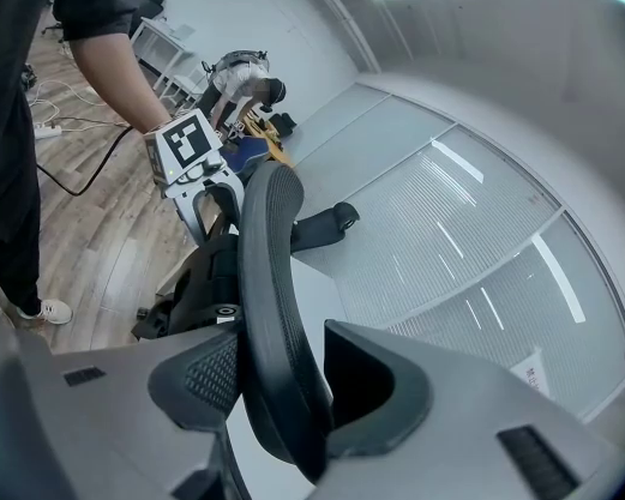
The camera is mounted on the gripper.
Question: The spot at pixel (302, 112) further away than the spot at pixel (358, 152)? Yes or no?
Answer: yes

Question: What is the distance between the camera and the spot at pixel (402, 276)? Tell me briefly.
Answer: Depth: 1.10 m.

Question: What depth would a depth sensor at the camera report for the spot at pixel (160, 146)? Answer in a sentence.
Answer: I'd say 0.15 m.

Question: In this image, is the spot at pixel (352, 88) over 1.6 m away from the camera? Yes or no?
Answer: yes

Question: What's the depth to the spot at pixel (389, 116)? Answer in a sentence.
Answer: That's 1.60 m.

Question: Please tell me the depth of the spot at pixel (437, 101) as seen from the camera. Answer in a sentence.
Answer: That's 1.31 m.

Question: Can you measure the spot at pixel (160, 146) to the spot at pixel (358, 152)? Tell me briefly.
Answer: Estimated: 1.85 m.

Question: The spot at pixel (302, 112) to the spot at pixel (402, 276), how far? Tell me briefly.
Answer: Around 2.91 m, point to point.

